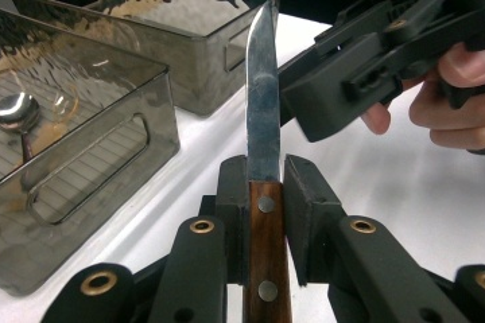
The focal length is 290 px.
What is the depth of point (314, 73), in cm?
10.4
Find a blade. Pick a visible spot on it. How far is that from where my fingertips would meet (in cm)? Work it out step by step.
Where the fingertips would meet: at (263, 180), depth ≈ 11.4 cm
Blade: at (263, 104), depth ≈ 11.6 cm
Ahead = object depth − fingertip depth = 11.6 − 11.4 = 0.2 cm
Right of the fingertips ≈ 0.0 cm
Down from the fingertips ≈ -3.0 cm
Total distance = √(ahead² + right² + down²) = √(0.2² + 0.0² + (-3.0)²) = 3.0 cm
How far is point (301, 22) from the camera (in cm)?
43.3
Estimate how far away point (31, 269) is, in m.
0.161
